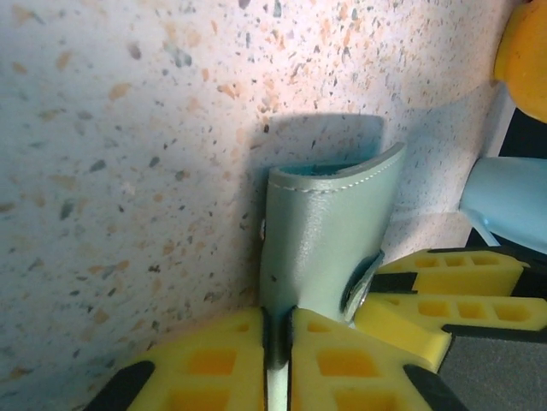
Quick sanity check: is the pale blue mug located at (504, 197) closer than 10 centimetres to the end effector tips? Write 1 for yes and 0 for no.
=> 0
